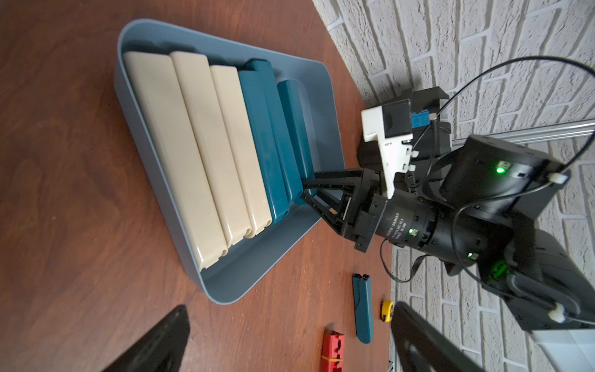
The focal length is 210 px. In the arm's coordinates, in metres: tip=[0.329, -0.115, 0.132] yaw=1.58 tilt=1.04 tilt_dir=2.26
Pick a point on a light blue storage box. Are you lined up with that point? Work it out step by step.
Light blue storage box: pixel (228, 279)
Going straight down, the gripper lands at: (193, 275)
Offset right in the image ≈ 0.038 m
Offset up in the image ≈ -0.013 m
Image right, in the arm's axes = (cos(yaw), sin(yaw)) = (cos(1.58), sin(1.58)) = (-0.009, 1.000)
Image up, in the arm's axes = (-sin(yaw), cos(yaw)) = (-1.000, -0.009)
Move = offset right × image right + offset up × image up = 0.038 × (-0.009, 1.000) + (-0.013) × (-1.000, -0.009) = (0.013, 0.038) m
Target = tip + move = (0.329, -0.115) + (0.013, 0.038) = (0.342, -0.077) m
Length of the move = √(0.013² + 0.038²) = 0.040 m
Lined up (within 0.02 m)? 0.040 ≥ 0.02, so no
